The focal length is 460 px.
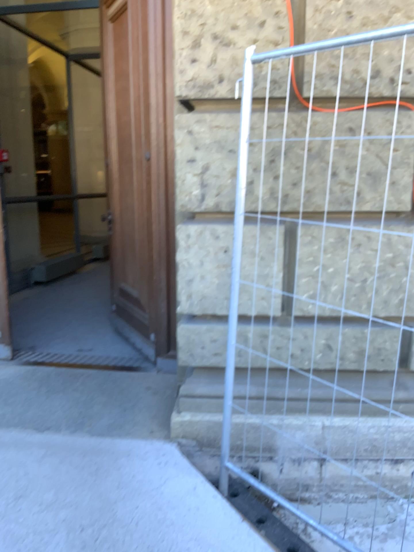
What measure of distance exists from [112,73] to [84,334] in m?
2.21

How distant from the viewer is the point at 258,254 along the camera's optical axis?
2.26 m

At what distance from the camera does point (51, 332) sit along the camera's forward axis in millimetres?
4223

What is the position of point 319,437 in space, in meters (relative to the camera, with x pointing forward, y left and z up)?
(2.24, -0.54, -0.79)

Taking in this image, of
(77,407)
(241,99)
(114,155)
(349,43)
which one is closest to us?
(349,43)

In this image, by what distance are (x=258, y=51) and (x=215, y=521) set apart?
198 centimetres

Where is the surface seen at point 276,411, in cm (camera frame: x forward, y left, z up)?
(238, -35, -71)

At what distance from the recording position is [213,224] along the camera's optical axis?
224 cm

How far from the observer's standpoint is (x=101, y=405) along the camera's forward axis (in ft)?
9.04

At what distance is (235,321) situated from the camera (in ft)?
7.31

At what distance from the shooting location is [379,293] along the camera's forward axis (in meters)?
2.25

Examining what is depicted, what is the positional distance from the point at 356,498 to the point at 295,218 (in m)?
1.43

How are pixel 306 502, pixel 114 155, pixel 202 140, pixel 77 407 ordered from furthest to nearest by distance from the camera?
pixel 114 155, pixel 77 407, pixel 306 502, pixel 202 140

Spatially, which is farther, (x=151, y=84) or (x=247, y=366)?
(x=151, y=84)

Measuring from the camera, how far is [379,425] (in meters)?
2.25

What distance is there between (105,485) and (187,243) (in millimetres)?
1163

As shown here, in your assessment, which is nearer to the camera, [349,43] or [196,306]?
[349,43]

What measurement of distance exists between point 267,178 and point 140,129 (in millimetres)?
1337

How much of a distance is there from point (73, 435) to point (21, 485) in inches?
15.8

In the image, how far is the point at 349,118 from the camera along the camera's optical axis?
2086mm

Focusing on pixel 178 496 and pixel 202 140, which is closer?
pixel 178 496

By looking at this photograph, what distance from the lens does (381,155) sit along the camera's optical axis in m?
2.12

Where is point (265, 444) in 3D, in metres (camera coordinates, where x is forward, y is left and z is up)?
(2.40, -0.30, -0.88)
